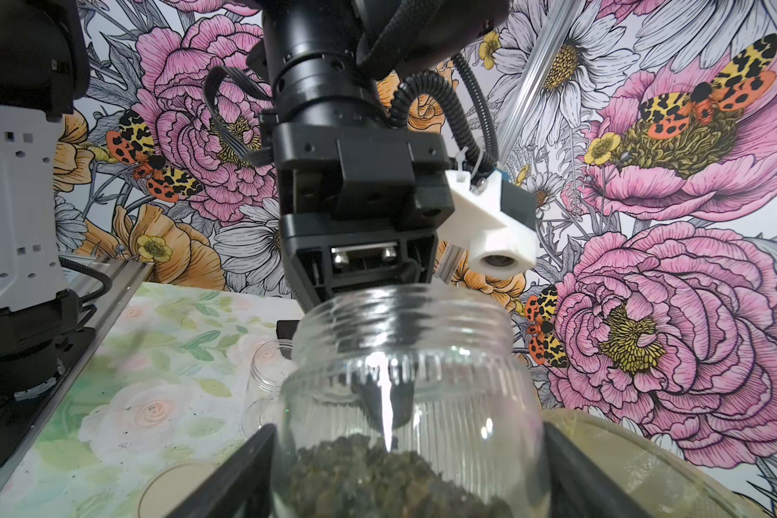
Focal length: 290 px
**Tell me the end-effector-frame translation to the lid at pixel (671,490). I need it in millimetres.**
Right: 242 millimetres; down: 197 millimetres; forward: 93 millimetres

